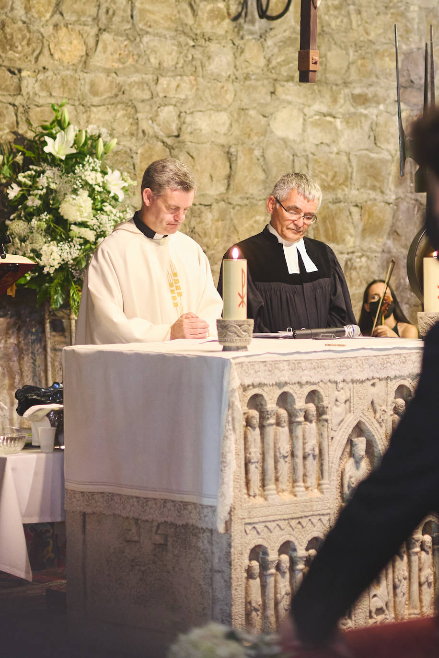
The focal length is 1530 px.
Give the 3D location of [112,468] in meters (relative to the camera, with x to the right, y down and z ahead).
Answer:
(-0.35, 0.46, 5.00)

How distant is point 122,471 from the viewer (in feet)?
16.2

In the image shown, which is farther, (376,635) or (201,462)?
(201,462)

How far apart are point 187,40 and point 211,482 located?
719cm

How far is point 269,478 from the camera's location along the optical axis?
180 inches

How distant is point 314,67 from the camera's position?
7.47 meters

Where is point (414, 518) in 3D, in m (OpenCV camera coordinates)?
(0.25, 0.24, 1.98)

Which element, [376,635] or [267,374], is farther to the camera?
[267,374]

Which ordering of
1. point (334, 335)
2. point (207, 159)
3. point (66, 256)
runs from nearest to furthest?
point (334, 335) → point (66, 256) → point (207, 159)

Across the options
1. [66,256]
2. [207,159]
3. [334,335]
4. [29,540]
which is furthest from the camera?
[207,159]

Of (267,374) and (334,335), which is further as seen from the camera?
(334,335)

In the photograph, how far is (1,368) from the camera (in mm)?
9936

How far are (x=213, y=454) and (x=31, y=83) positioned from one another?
615cm

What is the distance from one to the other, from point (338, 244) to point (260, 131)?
124 cm

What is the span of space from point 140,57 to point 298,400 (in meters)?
6.57

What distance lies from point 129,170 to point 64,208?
6.70 ft

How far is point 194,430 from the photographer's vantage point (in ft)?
14.9

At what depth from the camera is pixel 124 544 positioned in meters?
4.99

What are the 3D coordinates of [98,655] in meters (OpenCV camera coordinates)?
(-0.40, 1.08, 5.05)

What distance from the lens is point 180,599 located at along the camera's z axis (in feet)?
15.3

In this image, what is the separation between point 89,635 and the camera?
5.23 m

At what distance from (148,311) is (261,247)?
1316 mm

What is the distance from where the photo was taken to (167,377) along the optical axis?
15.4 feet
